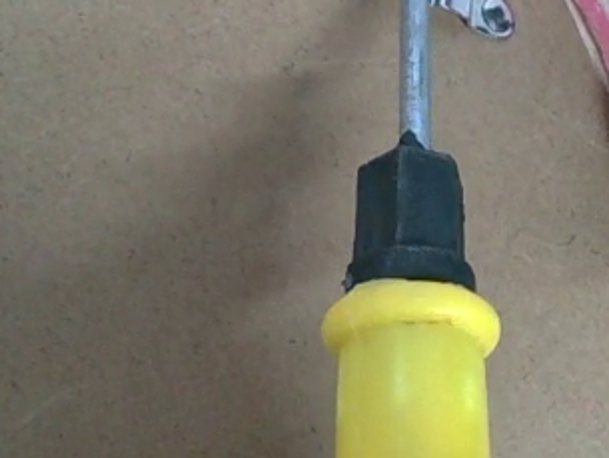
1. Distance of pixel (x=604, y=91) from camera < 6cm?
no
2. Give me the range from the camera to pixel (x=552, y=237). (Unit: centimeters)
roughly 13.5cm
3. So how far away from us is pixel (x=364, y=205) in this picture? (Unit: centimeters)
roughly 9.9cm
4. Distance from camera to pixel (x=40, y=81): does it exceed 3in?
yes
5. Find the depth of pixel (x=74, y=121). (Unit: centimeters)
roughly 11.0cm
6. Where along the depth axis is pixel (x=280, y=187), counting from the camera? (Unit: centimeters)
roughly 11.9cm
